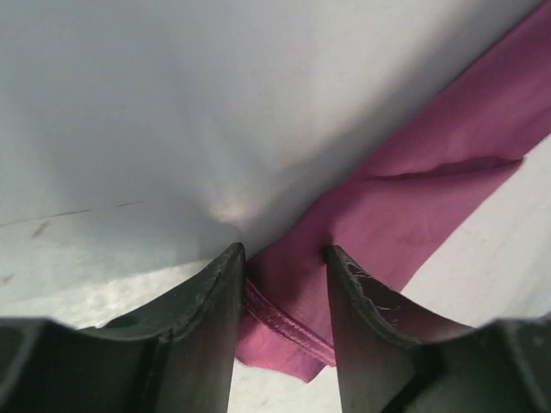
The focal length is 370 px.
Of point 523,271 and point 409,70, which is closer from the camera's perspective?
point 409,70

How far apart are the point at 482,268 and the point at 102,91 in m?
0.311

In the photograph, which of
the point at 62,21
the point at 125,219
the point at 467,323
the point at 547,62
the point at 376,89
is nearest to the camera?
the point at 62,21

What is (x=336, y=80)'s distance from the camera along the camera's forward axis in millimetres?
132

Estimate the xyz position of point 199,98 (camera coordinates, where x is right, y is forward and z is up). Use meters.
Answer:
(-0.023, 0.111, 0.032)

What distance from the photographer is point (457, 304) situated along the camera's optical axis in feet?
1.047

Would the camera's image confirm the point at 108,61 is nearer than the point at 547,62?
Yes

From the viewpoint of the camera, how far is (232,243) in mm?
146

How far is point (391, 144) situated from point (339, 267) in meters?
0.068

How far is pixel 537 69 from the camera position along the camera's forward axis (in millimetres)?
165

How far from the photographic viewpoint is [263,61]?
11.5cm

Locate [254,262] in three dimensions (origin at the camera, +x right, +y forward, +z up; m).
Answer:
(-0.009, 0.153, -0.023)

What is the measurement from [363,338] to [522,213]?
277 mm

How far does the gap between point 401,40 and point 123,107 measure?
102 millimetres

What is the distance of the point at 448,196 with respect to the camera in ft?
0.588

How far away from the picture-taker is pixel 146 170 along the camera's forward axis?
4.50 inches

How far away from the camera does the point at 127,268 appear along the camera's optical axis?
0.129 meters

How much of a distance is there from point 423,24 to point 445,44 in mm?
18

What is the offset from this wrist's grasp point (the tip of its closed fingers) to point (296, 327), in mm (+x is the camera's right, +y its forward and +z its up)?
(6, 6, -33)

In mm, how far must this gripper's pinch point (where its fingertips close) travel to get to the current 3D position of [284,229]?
13

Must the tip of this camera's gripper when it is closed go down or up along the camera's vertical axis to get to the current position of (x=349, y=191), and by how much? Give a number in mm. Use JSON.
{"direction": "up", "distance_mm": 25}

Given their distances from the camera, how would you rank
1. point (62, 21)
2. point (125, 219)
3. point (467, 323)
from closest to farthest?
point (62, 21) < point (125, 219) < point (467, 323)

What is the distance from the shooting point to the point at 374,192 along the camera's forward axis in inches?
6.11

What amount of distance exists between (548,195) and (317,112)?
26.5 centimetres

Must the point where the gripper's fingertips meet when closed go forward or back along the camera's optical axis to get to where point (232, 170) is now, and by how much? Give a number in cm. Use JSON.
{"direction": "back", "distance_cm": 1.9}

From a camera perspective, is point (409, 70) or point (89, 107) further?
point (409, 70)

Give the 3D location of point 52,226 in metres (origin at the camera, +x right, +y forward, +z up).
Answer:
(-0.065, 0.109, -0.006)
